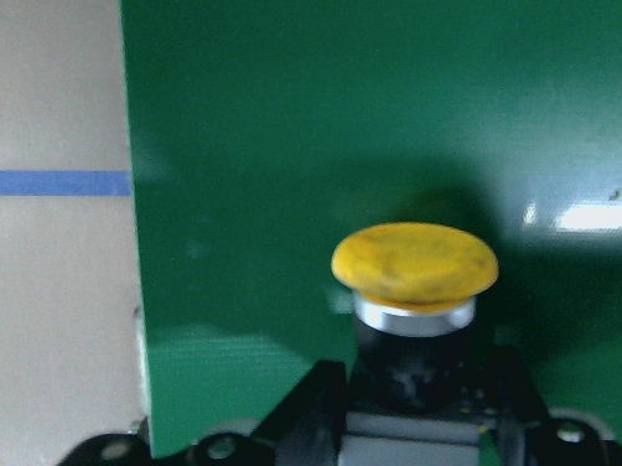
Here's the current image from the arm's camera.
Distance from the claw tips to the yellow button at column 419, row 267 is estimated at 4.4 centimetres.
